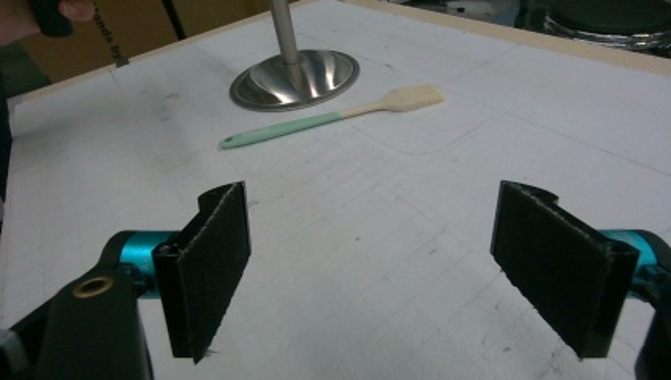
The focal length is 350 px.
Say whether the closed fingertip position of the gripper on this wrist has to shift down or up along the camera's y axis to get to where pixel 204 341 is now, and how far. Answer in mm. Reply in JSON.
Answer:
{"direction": "down", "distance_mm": 26}

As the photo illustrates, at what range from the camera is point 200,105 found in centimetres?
37.6

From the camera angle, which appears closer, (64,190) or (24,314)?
(24,314)

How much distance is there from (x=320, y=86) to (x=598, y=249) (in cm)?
32.3

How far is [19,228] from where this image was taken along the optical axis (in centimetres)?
26.2

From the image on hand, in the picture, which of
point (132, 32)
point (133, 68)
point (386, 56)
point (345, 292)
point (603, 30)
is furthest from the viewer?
point (132, 32)

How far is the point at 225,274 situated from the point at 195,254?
16 millimetres

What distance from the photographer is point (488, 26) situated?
17.07 inches

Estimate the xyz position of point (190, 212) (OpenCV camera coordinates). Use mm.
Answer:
(-105, 17, 248)

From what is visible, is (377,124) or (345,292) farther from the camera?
(377,124)

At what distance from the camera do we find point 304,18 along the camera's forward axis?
1.832 ft

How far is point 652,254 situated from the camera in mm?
69

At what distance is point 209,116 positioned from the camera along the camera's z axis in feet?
1.163

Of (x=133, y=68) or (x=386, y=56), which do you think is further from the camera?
(x=133, y=68)

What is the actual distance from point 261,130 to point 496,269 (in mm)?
215

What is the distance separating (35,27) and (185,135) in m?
0.152

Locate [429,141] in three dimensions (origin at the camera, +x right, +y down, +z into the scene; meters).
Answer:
(0.074, -0.037, 0.271)

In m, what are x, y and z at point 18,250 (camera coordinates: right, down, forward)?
(-0.227, 0.044, 0.244)

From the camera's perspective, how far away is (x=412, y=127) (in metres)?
0.289

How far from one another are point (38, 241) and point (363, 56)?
1.177 ft

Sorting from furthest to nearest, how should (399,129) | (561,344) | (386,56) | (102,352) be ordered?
1. (386,56)
2. (399,129)
3. (561,344)
4. (102,352)

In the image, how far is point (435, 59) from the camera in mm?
381

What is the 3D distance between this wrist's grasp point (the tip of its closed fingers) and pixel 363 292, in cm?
8.5

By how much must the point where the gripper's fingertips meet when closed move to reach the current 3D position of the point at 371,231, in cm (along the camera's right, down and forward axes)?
(1.3, 2.0, 9.9)

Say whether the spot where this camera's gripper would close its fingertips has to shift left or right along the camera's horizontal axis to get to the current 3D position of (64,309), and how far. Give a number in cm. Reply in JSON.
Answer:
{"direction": "left", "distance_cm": 5.3}

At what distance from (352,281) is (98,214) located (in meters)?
0.206

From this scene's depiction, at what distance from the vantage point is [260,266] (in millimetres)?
204
